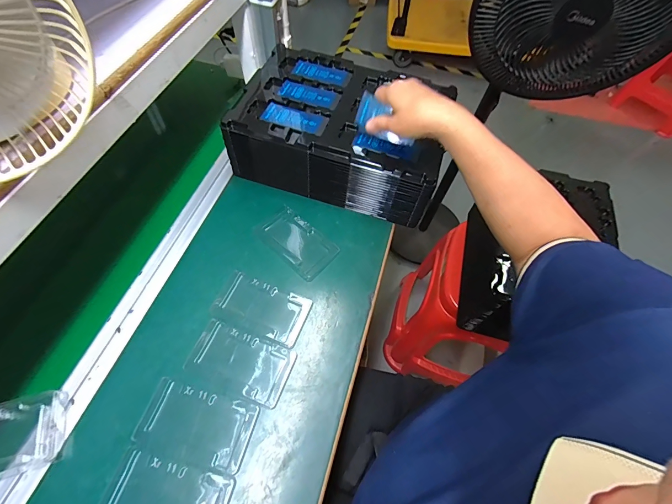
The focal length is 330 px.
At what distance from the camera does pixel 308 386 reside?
42.9cm

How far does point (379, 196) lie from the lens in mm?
524

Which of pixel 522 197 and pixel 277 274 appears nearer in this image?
pixel 522 197

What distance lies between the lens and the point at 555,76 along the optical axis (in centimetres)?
65.2

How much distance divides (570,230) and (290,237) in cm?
37.0

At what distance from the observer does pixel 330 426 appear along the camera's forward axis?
40.9 centimetres

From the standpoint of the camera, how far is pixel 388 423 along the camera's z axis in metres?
0.504

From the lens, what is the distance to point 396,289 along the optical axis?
1317 mm

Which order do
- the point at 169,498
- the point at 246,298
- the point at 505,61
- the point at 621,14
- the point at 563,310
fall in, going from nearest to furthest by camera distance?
the point at 563,310, the point at 169,498, the point at 246,298, the point at 621,14, the point at 505,61

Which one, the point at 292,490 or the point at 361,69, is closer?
the point at 292,490

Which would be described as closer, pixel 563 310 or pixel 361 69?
pixel 563 310

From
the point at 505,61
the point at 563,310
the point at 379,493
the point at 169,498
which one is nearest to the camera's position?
the point at 563,310

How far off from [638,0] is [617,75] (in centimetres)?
14.0

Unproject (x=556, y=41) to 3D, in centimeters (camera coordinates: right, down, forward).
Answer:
(39.1, -37.4, 59.2)

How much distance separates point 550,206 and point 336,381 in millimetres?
334

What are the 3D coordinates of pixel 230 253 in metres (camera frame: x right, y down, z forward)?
(-0.163, 0.003, 0.515)

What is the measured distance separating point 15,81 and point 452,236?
33.35 inches

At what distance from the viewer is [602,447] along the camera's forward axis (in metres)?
0.160

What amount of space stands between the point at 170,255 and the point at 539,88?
77.2 cm

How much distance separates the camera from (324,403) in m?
0.420

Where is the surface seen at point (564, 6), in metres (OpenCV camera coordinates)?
(0.370, -0.398, 0.540)

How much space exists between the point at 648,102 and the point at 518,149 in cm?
64.8

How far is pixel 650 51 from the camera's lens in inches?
22.56
